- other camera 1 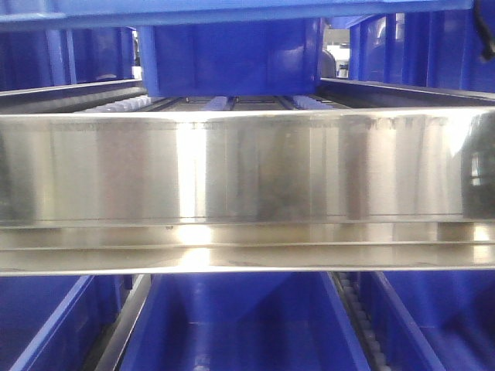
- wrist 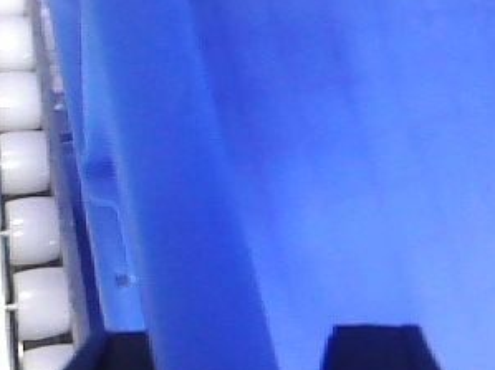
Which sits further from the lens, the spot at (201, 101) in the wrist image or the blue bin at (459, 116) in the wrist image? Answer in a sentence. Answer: Of the blue bin at (459, 116) in the wrist image and the spot at (201, 101) in the wrist image, the more distant from the viewpoint is the blue bin at (459, 116) in the wrist image.
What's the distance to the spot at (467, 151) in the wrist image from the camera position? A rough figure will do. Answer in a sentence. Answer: The distance from the camera to the spot at (467, 151) in the wrist image comes out to 30 cm.
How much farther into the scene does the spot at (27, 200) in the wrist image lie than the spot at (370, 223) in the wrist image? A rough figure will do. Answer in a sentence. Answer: The extra depth of the spot at (27, 200) in the wrist image over the spot at (370, 223) in the wrist image is 10 cm.
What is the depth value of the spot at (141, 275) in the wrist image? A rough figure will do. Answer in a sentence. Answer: Looking through the camera, the spot at (141, 275) in the wrist image is about 11 cm away.
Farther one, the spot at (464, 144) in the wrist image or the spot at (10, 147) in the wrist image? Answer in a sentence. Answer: Of the spot at (464, 144) in the wrist image and the spot at (10, 147) in the wrist image, the more remote from the camera is the spot at (10, 147) in the wrist image.
